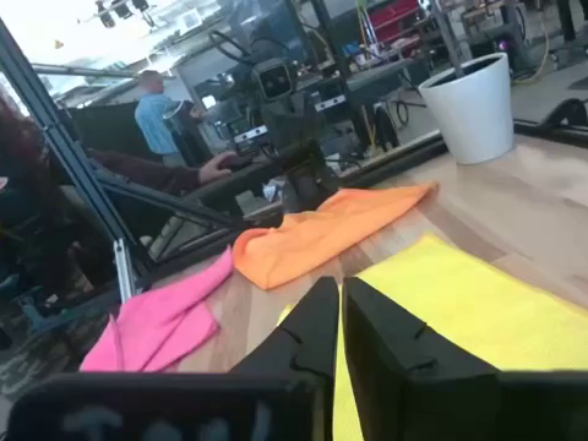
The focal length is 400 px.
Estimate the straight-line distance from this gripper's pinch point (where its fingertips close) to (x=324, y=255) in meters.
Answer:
0.447

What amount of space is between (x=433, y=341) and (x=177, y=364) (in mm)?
471

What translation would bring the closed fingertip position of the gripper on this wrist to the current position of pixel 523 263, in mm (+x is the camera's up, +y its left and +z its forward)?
(-22, -204, 260)

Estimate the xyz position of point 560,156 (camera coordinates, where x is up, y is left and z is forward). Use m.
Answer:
(0.086, -0.358, 0.525)

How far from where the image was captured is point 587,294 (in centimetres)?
30.4

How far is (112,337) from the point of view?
59.9 cm

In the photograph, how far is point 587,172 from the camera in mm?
461

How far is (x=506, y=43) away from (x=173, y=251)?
4843mm

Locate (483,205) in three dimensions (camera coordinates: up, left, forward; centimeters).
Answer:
(1.9, -24.0, 49.9)

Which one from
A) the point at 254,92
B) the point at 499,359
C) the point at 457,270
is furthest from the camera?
the point at 254,92

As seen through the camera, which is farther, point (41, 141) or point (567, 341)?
point (41, 141)

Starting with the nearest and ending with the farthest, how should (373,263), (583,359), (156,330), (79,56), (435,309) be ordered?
1. (583,359)
2. (435,309)
3. (373,263)
4. (156,330)
5. (79,56)

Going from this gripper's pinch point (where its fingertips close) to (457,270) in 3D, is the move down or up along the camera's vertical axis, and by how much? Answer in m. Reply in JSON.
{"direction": "down", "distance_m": 0.031}

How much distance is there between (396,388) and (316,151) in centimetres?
70.1

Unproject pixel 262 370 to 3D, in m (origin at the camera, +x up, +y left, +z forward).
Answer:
(-0.022, 0.005, 0.058)

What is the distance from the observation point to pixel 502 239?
41.7cm

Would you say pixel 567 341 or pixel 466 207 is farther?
pixel 466 207

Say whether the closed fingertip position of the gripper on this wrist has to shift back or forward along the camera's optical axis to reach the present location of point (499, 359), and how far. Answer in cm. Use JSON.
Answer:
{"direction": "forward", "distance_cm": 17.7}

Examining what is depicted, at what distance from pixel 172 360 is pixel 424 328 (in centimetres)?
46.9

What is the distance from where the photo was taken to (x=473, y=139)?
0.615 metres

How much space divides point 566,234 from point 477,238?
86mm

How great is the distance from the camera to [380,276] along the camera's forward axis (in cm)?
45.4

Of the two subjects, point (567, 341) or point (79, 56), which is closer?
point (567, 341)

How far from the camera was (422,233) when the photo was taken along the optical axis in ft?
1.649

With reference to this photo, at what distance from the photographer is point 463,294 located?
366 millimetres

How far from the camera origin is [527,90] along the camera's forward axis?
397.3cm

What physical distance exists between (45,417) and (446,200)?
0.577 m
